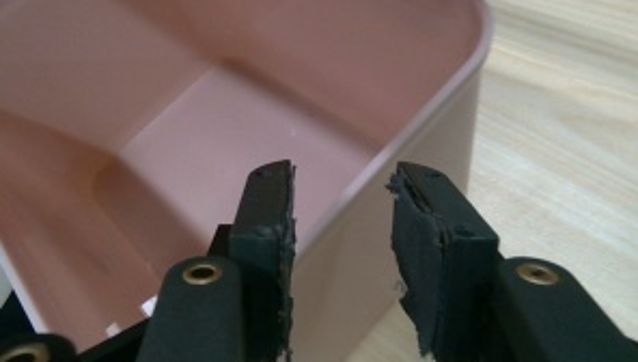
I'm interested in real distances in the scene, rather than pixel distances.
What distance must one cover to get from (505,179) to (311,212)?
4.08 inches

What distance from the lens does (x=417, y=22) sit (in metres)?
0.179

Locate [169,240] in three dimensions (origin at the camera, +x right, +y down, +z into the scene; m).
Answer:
(-0.088, 0.035, 0.274)

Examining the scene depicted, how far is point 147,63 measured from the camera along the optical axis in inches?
11.70

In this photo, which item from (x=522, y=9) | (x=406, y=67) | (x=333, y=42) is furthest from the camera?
(x=522, y=9)

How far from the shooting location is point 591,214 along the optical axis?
8.98 inches

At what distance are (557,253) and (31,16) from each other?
0.937 ft

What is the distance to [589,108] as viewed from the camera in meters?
0.255

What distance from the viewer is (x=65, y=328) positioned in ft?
0.375

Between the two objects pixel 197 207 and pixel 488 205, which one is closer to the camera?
pixel 488 205

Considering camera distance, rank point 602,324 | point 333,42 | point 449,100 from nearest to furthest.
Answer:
point 602,324
point 449,100
point 333,42

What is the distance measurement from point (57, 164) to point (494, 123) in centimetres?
25.9

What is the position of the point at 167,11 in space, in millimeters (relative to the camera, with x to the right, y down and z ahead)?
(-95, -106, 286)

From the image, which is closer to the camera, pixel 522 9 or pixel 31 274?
pixel 31 274

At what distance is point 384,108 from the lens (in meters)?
0.249

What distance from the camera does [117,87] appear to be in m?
0.289

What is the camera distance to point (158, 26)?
288mm

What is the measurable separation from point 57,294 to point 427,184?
4.67 inches

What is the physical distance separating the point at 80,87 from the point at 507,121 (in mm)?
247

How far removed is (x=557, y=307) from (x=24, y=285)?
116 mm

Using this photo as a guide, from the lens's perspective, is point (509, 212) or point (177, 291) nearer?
point (177, 291)

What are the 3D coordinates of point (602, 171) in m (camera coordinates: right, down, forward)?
(0.141, -0.005, 0.237)

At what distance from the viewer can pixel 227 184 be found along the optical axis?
284 millimetres
